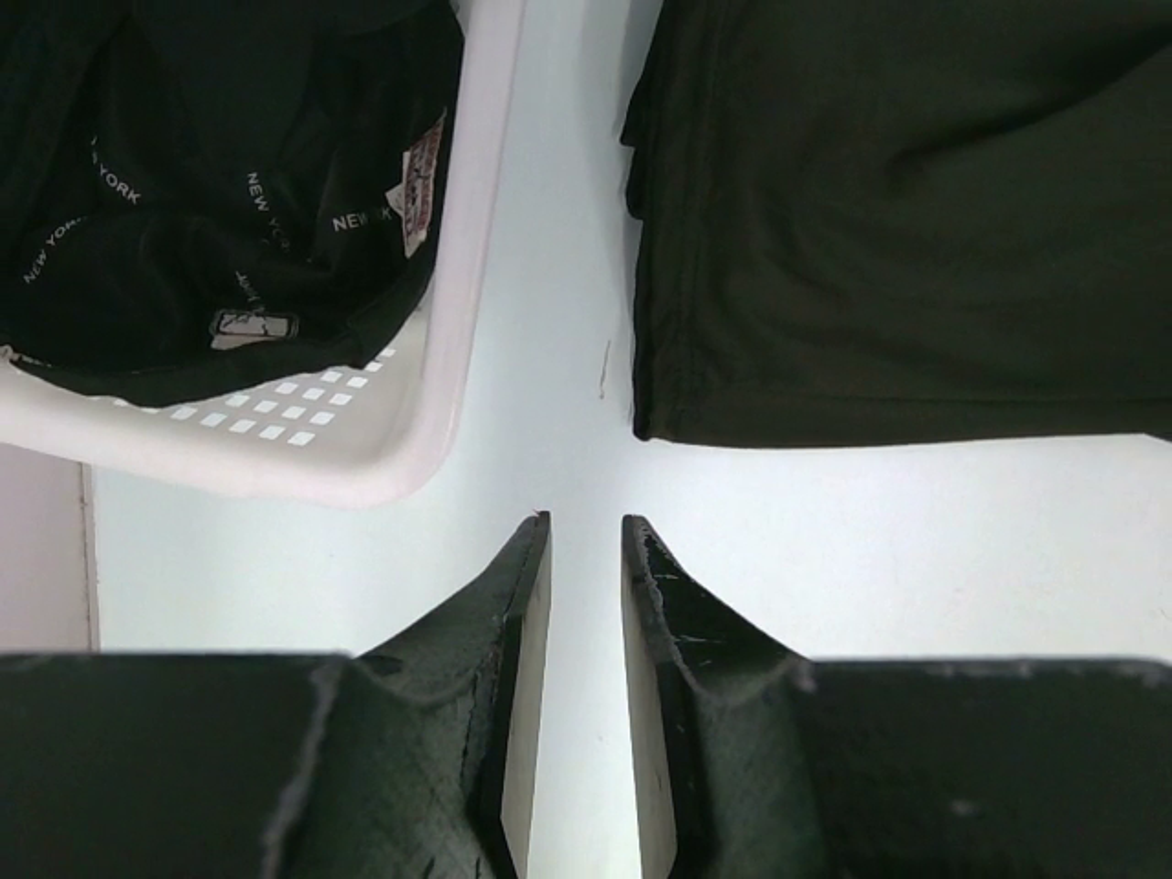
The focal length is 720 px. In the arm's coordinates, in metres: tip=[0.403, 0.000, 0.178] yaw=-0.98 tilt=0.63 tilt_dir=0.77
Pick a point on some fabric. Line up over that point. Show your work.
Fabric: at (901, 202)
Going straight down, the gripper lands at: (637, 391)
Error right in the picture ≈ 0.097 m
Error up in the picture ≈ 0.075 m
Picture right, in the arm's axes = (cos(yaw), sin(yaw)) = (cos(-0.98), sin(-0.98)) = (0.557, -0.830)
Picture up, in the arm's axes = (-sin(yaw), cos(yaw)) = (0.830, 0.557)
Move = error right * picture right + error up * picture up = 0.097 * (0.557, -0.830) + 0.075 * (0.830, 0.557) = (0.116, -0.039) m
New position = tip + move = (0.403, 0.000) + (0.116, -0.039) = (0.519, -0.039) m
Length of the move = sqrt(0.116^2 + (-0.039)^2) = 0.122 m
Lined up to begin with (within 0.02 m)? 0.122 >= 0.02, so no
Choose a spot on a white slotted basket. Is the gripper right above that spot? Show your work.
White slotted basket: at (343, 438)
Going straight down, the gripper lands at: (637, 391)
Error right in the picture ≈ -0.090 m
Error up in the picture ≈ -0.002 m
Picture right, in the arm's axes = (cos(yaw), sin(yaw)) = (cos(-0.98), sin(-0.98)) = (0.557, -0.830)
Picture up, in the arm's axes = (-sin(yaw), cos(yaw)) = (0.830, 0.557)
Move = error right * picture right + error up * picture up = -0.090 * (0.557, -0.830) + (-0.002) * (0.830, 0.557) = (-0.052, 0.074) m
New position = tip + move = (0.403, 0.000) + (-0.052, 0.074) = (0.351, 0.074) m
Length of the move = sqrt((-0.052)^2 + 0.074^2) = 0.090 m
Lined up (within 0.02 m)? 0.090 >= 0.02, so no
